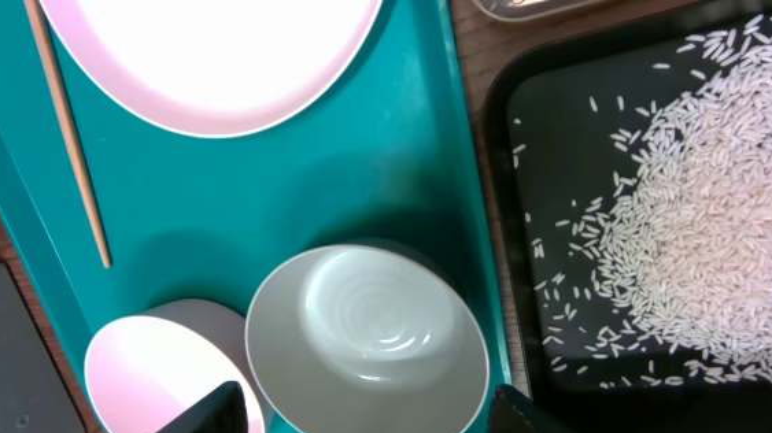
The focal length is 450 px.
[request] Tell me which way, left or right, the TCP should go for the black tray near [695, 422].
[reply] right
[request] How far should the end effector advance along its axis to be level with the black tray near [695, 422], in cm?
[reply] 9.7cm
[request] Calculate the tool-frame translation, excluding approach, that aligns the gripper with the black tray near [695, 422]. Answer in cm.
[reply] right 16.9cm / down 10.6cm
